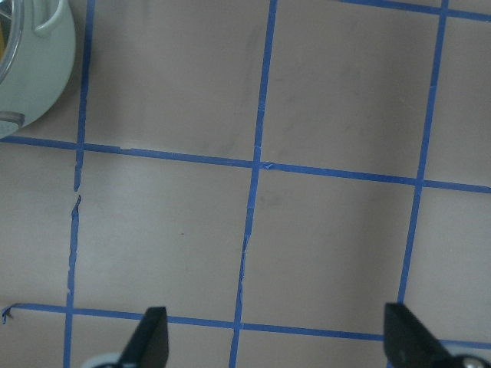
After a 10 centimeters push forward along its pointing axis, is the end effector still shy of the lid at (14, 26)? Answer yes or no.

yes

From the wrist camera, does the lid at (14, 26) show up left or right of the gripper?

left

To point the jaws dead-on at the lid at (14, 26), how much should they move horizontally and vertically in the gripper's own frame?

23.9 centimeters left and 19.2 centimeters up

